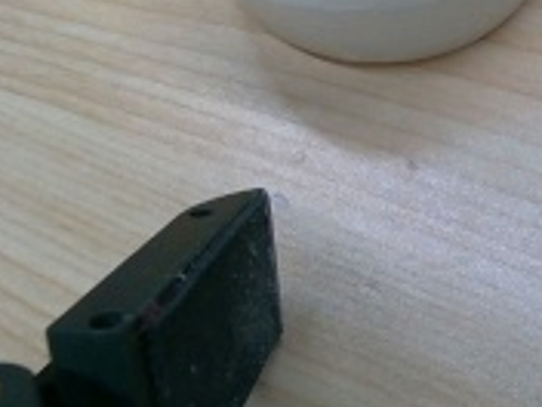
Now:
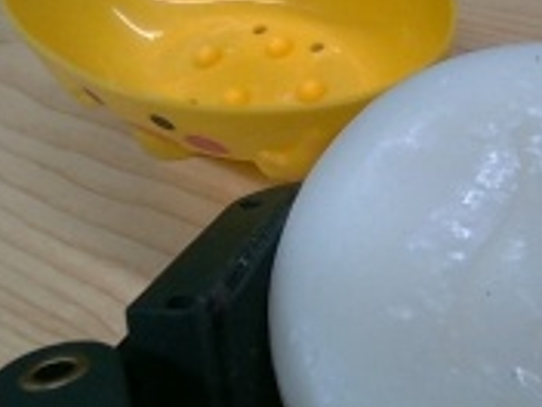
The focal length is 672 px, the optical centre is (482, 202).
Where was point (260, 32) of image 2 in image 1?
out of view
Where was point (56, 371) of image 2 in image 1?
on the gripper
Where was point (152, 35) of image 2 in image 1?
out of view
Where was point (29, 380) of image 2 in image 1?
on the gripper
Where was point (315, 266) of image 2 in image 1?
moved
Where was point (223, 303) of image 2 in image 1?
on the gripper
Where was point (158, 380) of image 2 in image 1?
on the gripper
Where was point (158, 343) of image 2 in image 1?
on the gripper
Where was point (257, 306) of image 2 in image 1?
on the gripper
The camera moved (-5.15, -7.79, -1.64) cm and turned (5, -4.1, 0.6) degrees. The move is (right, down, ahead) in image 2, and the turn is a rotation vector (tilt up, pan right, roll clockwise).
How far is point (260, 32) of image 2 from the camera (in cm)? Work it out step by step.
Match in image 1: out of view, so can't triangulate
Estimated depth: about 19.8 cm
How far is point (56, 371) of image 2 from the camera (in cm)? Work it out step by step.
Match in image 1: it moves with the camera, so can't triangulate
Estimated depth: about 6.5 cm
